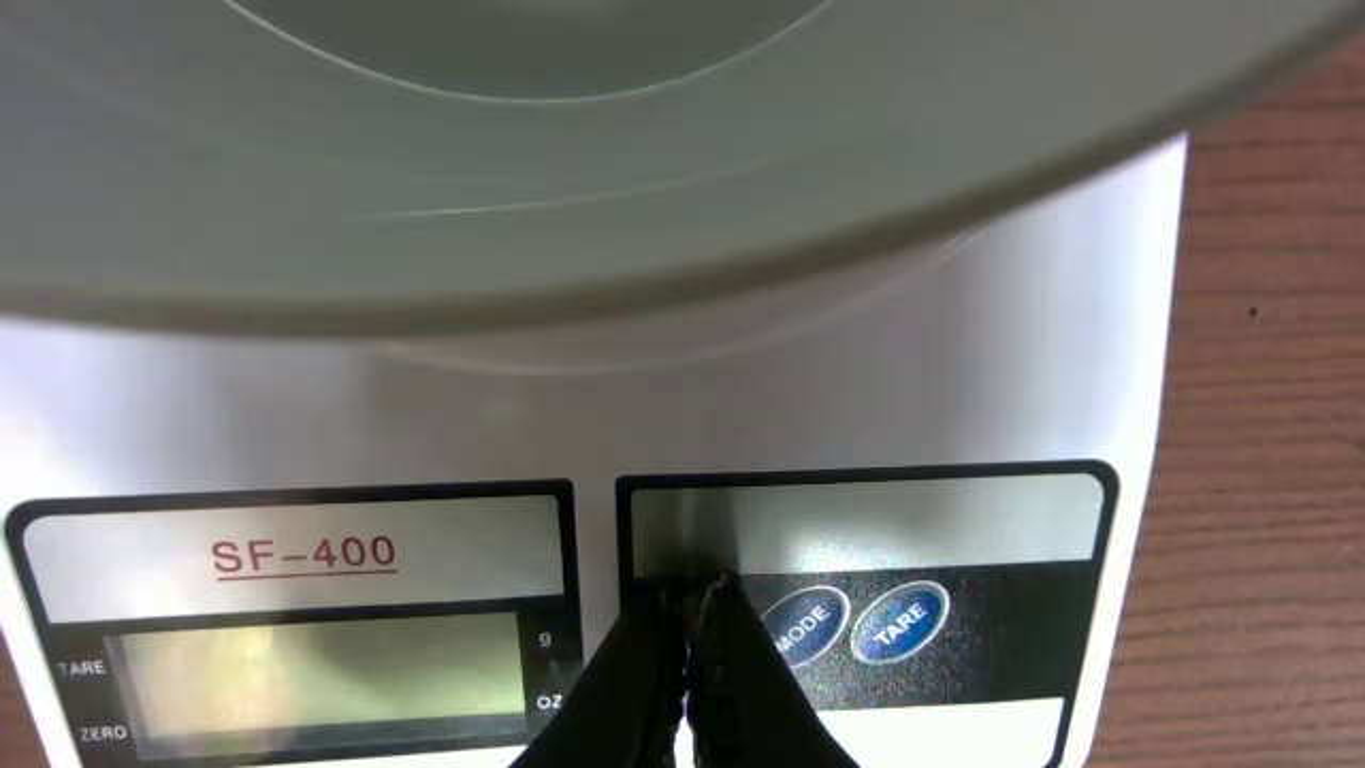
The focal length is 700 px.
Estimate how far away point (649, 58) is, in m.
0.09
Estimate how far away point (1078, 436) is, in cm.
9.1
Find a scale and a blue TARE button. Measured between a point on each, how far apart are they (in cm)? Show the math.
Scale: pixel (741, 331), depth ~ 8.3 cm
Blue TARE button: pixel (898, 626), depth ~ 9.7 cm
Gap across the image ~ 4.7 cm
Depth gap = 9.7 - 8.3 = 1.4 cm
Distance = sqrt(gap across the image**2 + depth gap**2) = sqrt(4.7**2 + 1.4**2) = 4.9 cm
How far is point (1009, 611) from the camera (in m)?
0.10
